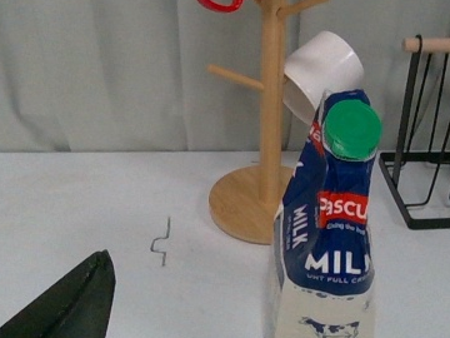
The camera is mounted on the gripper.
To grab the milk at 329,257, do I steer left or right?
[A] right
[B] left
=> A
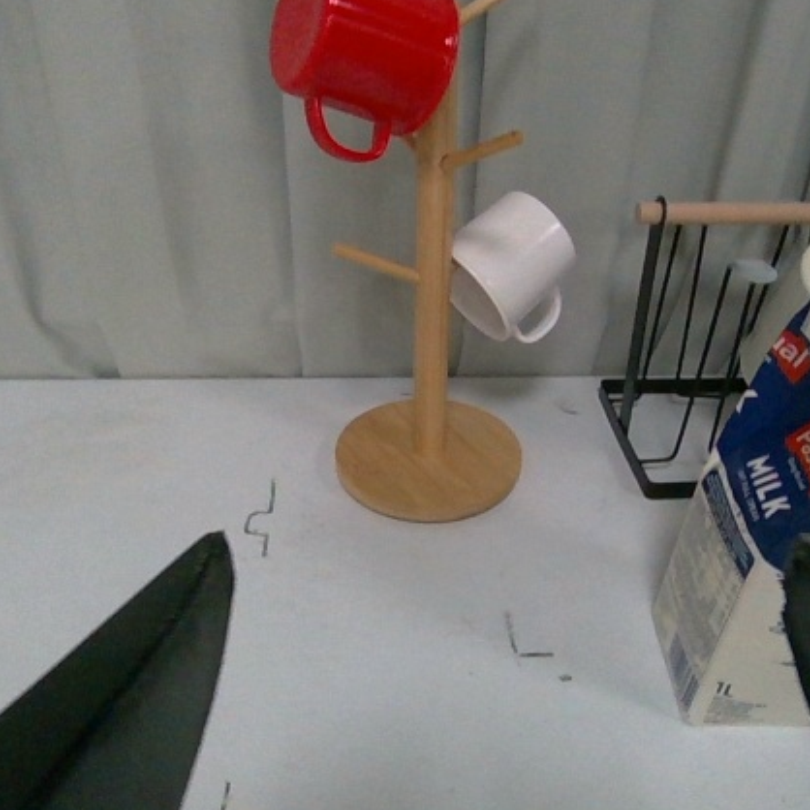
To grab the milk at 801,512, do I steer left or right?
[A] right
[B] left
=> A
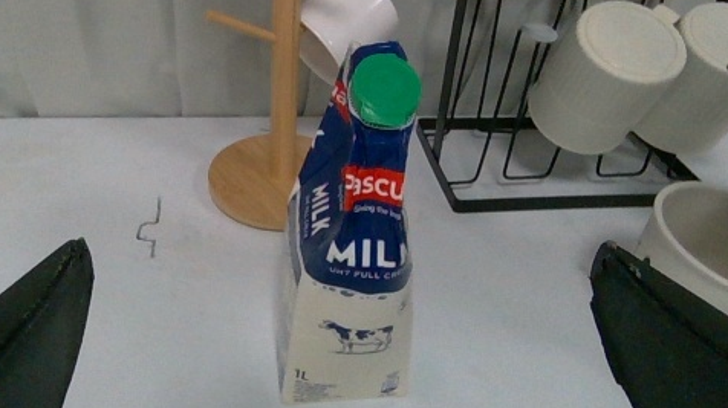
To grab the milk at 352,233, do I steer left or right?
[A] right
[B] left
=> A
